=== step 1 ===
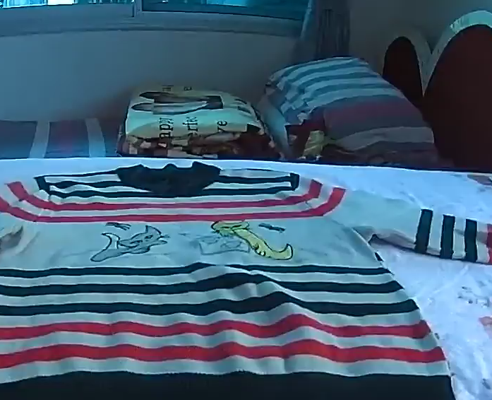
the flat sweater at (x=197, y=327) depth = 0.446 meters
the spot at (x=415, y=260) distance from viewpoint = 0.630 meters
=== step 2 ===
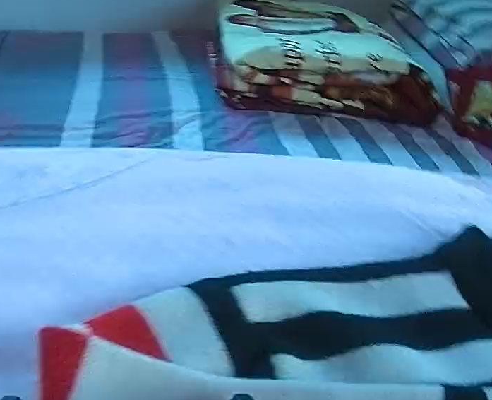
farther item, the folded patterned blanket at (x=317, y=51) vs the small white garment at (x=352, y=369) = The folded patterned blanket
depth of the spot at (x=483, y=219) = 0.277 meters
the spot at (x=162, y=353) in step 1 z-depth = 0.405 meters
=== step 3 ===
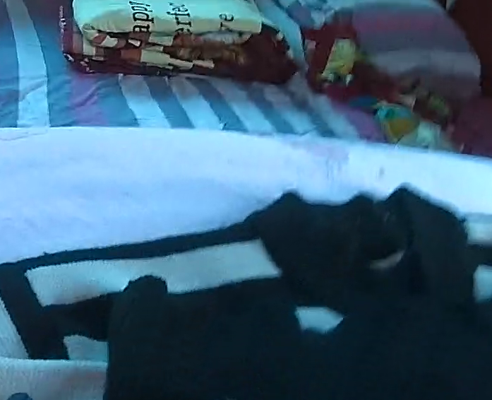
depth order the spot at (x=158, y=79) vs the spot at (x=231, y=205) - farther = The spot at (x=158, y=79)
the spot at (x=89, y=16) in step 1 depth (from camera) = 1.999 meters
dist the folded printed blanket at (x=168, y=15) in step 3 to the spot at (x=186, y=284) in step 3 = 0.931 meters
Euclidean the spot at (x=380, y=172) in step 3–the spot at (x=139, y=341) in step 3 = 0.234 meters
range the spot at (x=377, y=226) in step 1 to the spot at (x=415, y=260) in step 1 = 0.066 meters
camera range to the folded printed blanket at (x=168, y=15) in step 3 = 1.017 meters
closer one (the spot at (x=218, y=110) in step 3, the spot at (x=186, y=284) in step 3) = The spot at (x=186, y=284) in step 3
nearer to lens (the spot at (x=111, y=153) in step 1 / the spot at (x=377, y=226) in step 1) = The spot at (x=377, y=226) in step 1
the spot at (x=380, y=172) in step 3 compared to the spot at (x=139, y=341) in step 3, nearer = The spot at (x=139, y=341) in step 3
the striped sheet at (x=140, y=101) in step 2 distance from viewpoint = 1.034 meters
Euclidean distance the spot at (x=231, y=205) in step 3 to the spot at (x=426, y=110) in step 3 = 1.126 meters
